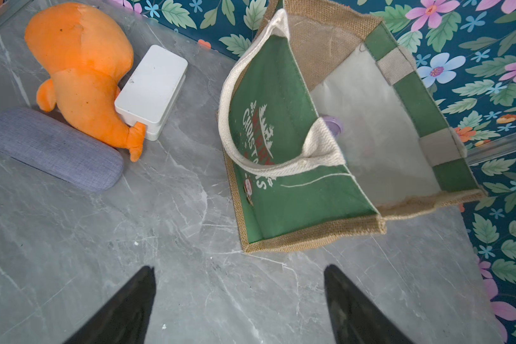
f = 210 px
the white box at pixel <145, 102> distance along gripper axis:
257 mm
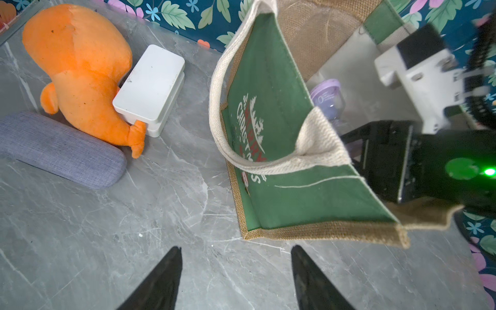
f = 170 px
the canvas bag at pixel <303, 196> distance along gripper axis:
61 mm
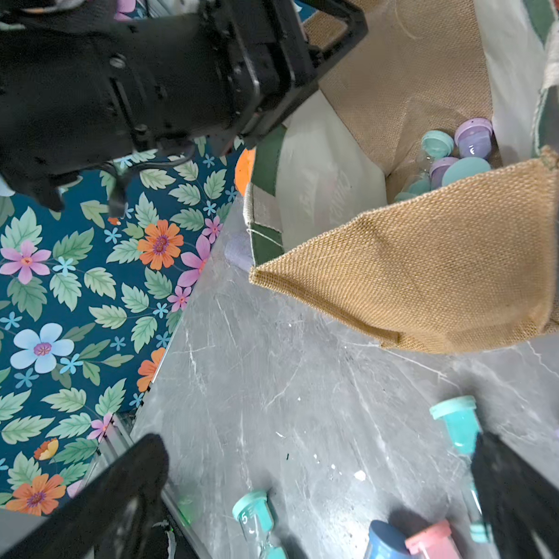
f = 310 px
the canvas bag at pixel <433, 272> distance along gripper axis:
130 mm
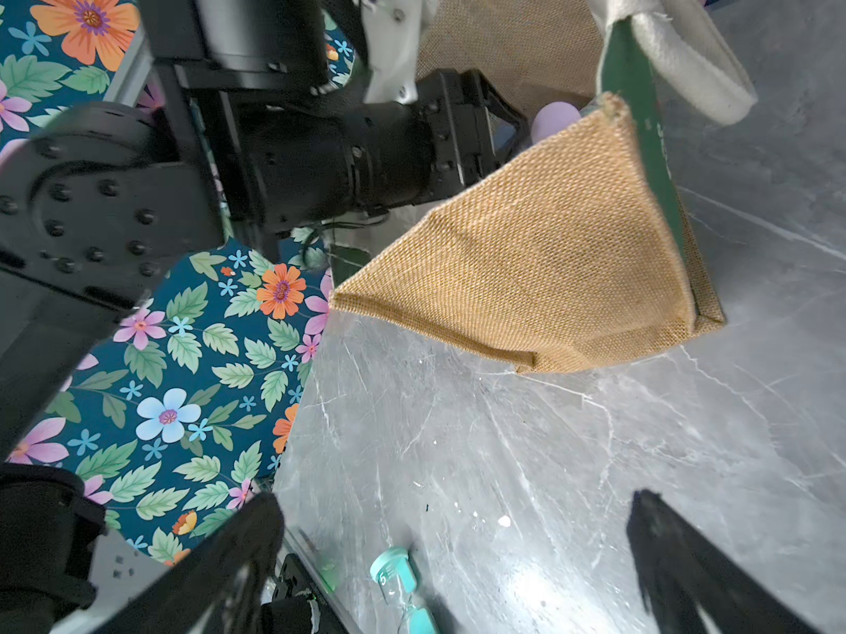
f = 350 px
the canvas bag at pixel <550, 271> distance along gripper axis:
132 mm
